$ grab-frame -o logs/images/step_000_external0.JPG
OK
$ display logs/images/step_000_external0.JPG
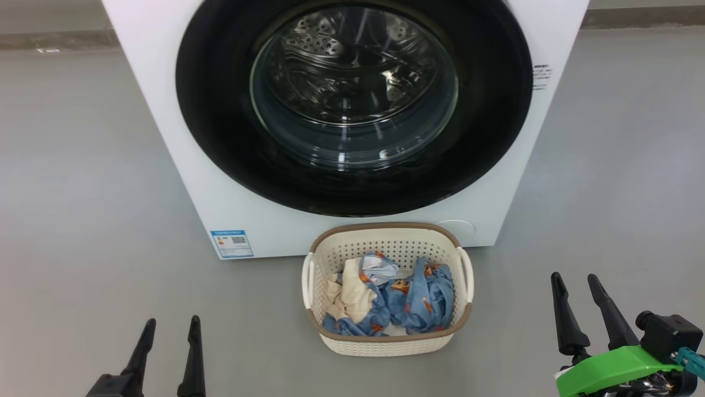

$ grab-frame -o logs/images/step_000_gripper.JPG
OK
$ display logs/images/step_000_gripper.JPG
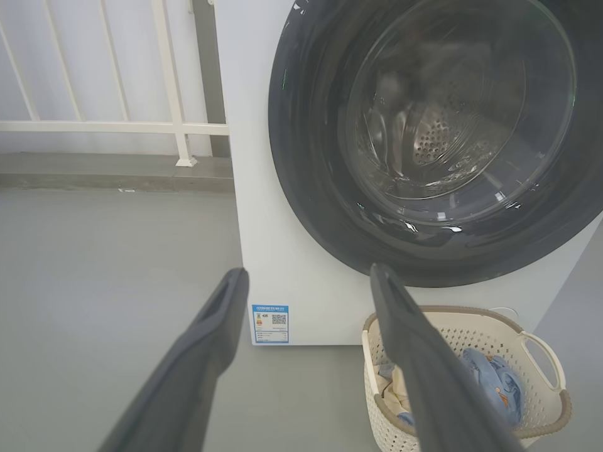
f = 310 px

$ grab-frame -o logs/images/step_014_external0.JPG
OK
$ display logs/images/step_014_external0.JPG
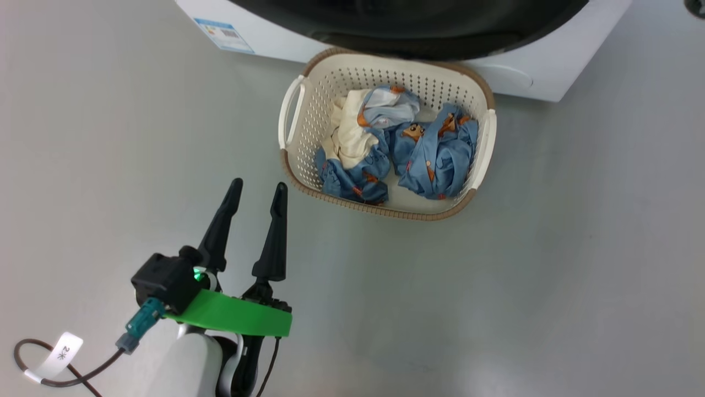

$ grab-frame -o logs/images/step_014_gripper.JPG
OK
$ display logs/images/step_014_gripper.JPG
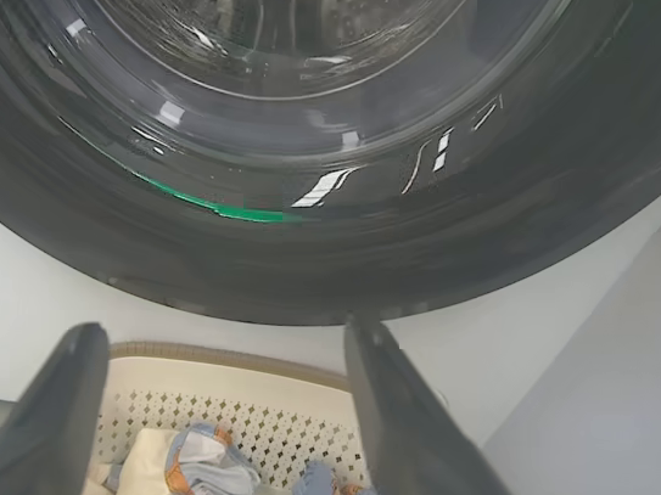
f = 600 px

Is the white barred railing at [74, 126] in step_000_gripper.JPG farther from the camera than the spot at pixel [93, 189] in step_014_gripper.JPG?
Yep
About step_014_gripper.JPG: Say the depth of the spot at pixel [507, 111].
35 cm
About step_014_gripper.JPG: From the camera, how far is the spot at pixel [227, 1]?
36 cm
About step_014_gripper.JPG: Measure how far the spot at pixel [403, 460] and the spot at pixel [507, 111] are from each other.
30 cm
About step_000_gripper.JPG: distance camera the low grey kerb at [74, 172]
130 cm
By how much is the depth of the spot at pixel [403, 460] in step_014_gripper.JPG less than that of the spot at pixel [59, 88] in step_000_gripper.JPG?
118 cm
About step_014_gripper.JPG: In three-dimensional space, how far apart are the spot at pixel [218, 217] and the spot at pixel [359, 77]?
13 cm
